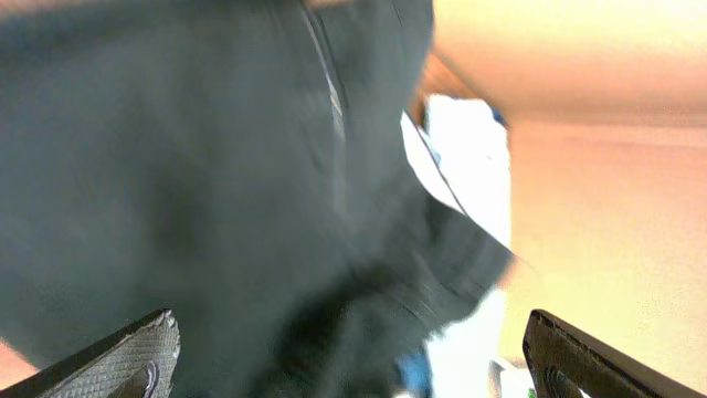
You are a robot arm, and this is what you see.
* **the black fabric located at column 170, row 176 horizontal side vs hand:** left
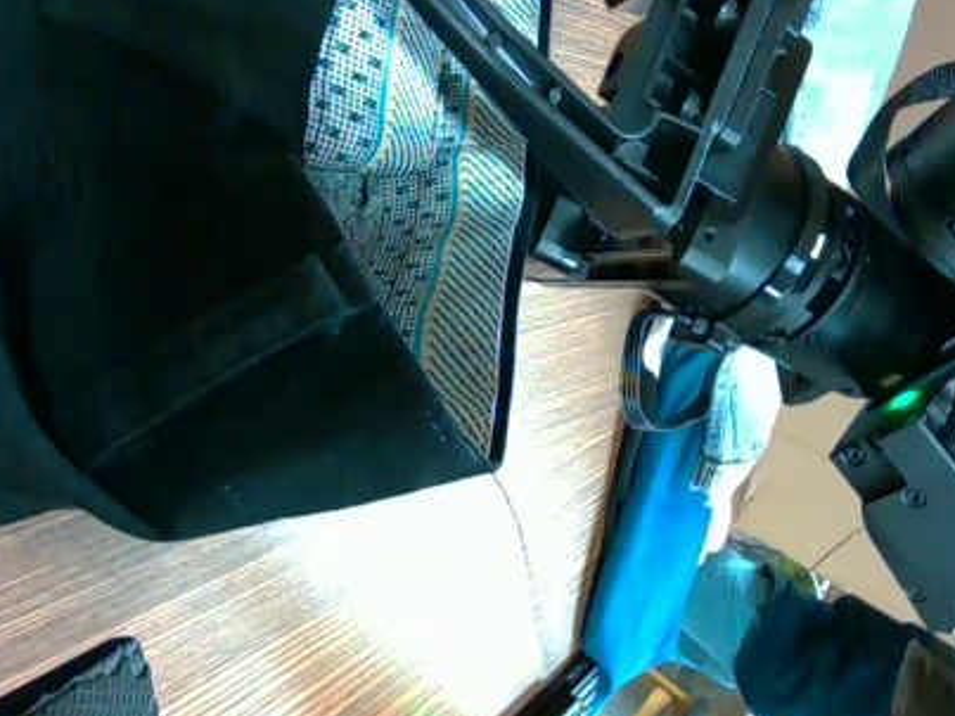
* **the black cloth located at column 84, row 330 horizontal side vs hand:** left
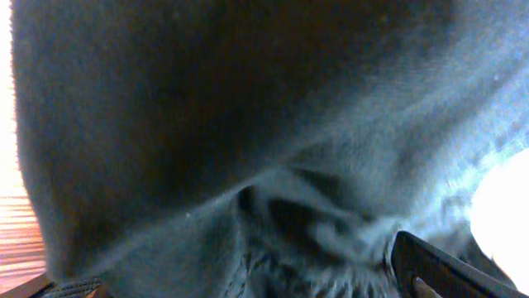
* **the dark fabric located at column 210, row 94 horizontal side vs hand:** left
